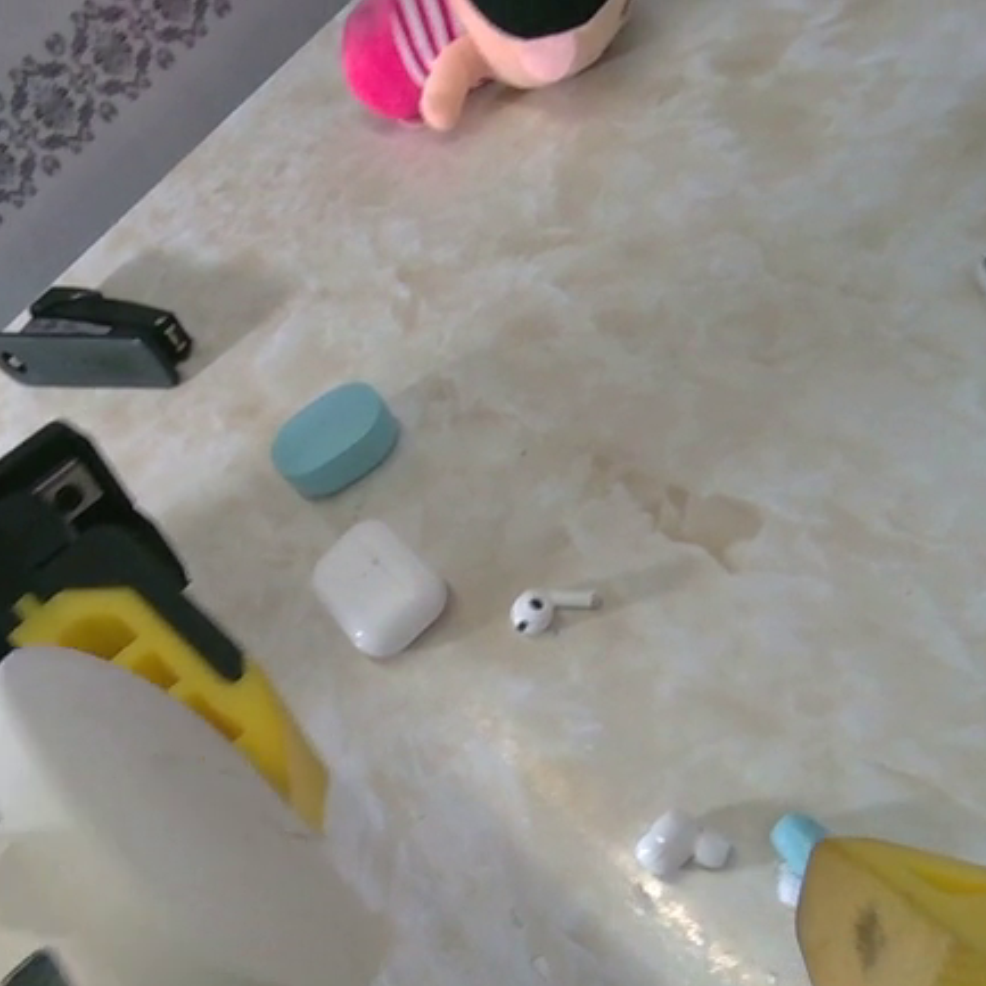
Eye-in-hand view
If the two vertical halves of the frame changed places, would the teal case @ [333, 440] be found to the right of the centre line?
yes

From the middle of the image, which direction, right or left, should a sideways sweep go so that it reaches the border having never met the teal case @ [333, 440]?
right

